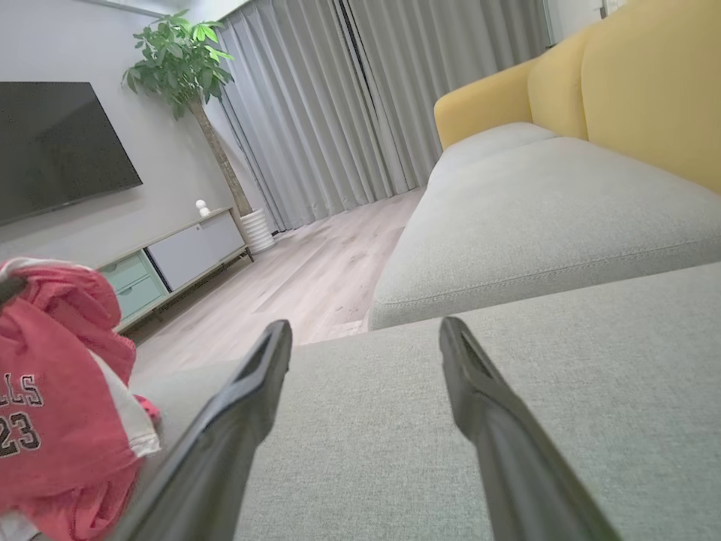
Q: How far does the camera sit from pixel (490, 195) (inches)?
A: 32 in
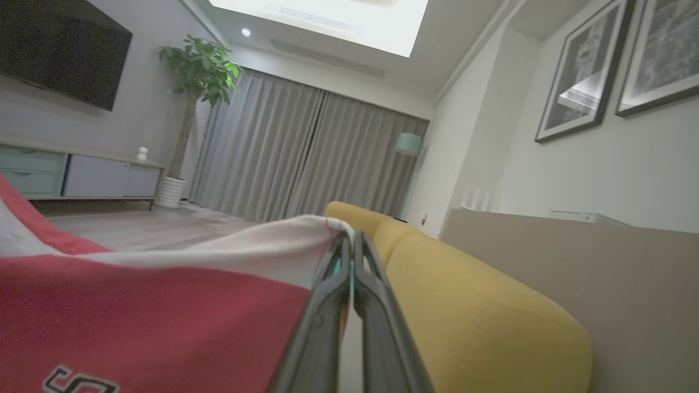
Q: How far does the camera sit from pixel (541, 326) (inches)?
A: 21 in
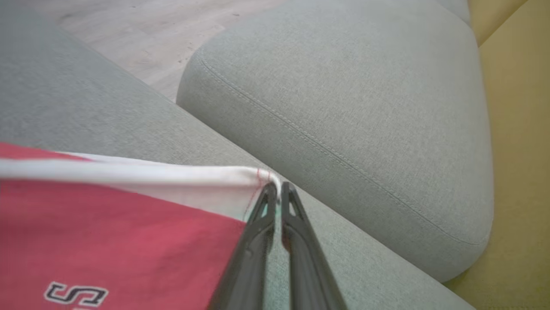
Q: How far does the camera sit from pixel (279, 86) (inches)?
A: 12 in
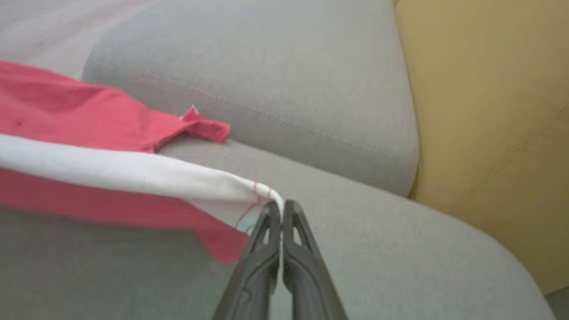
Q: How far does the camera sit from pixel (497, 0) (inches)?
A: 18 in
